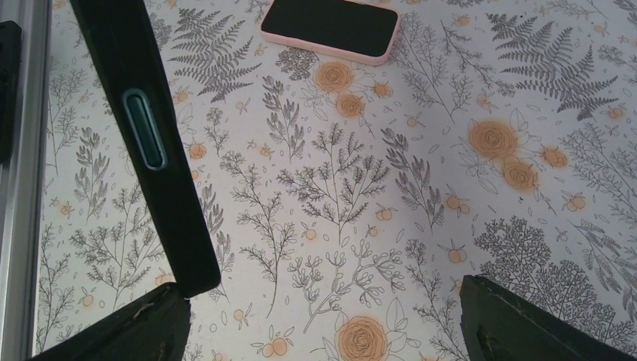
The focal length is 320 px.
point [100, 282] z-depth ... 11.2 in
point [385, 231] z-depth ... 11.1 in
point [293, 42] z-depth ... 14.2 in
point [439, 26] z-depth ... 14.3 in
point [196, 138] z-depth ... 13.1 in
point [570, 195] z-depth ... 11.1 in
